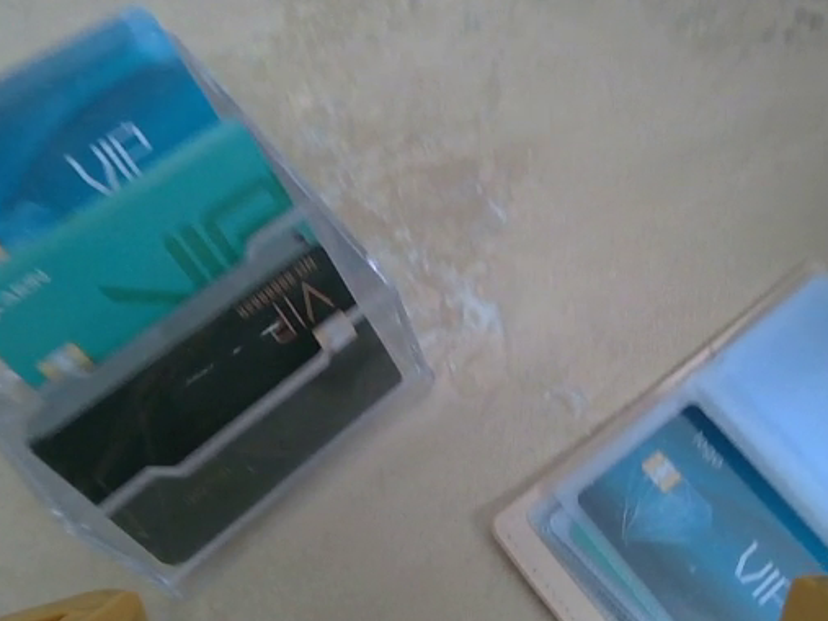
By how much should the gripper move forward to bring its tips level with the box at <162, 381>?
Approximately 76 mm
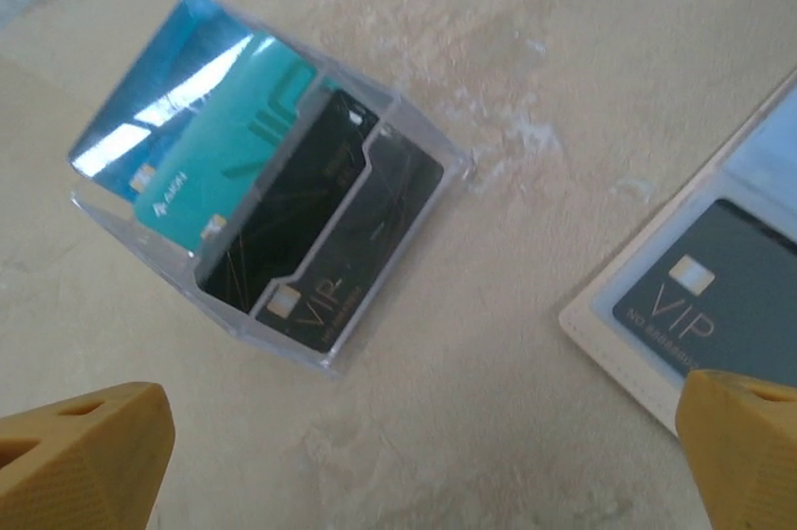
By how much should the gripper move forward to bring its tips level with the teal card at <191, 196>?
Approximately 107 mm
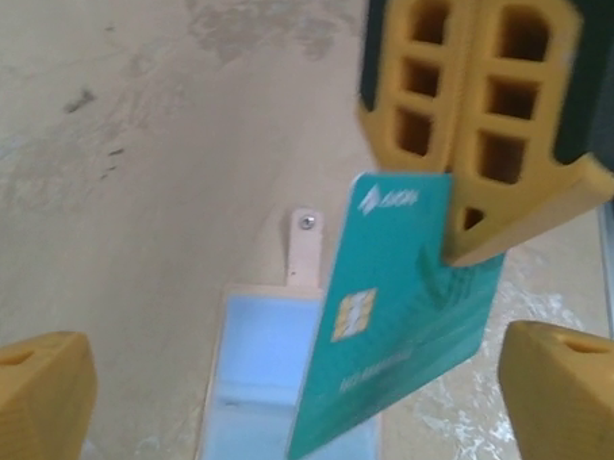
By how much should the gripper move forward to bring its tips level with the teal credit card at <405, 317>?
Approximately 17 mm
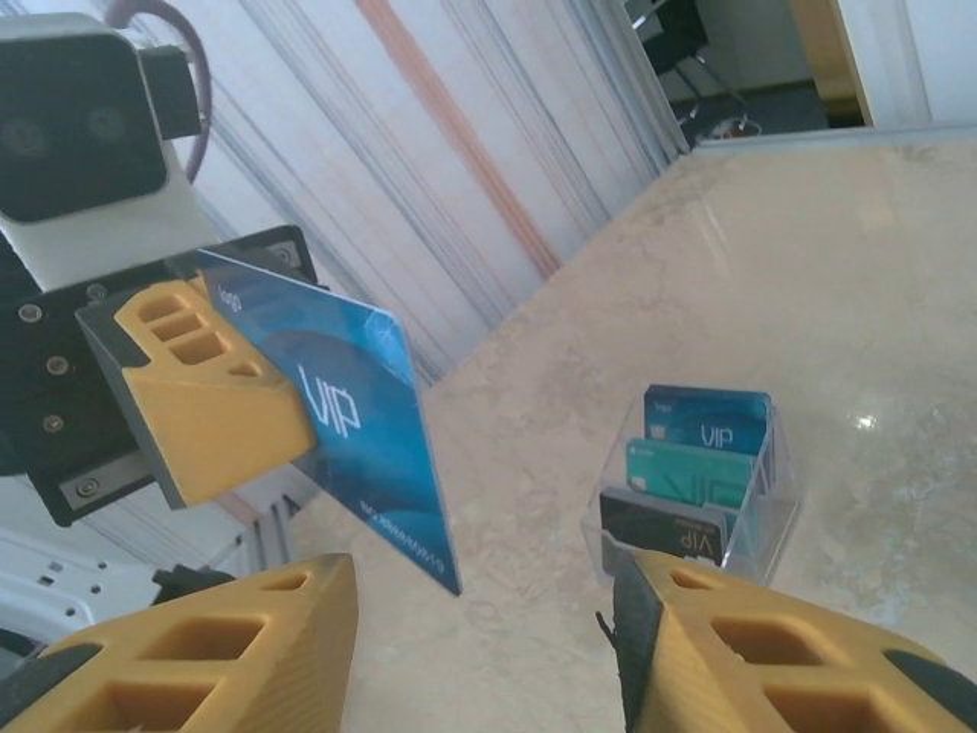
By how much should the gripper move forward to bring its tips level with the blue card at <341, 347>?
Approximately 23 mm
